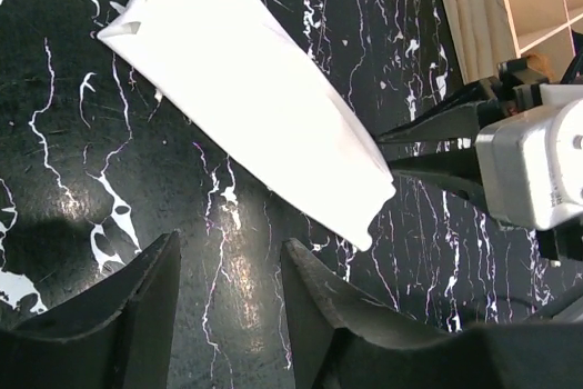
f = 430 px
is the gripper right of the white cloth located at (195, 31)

yes

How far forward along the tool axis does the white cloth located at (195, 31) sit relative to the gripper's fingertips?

5.8 in

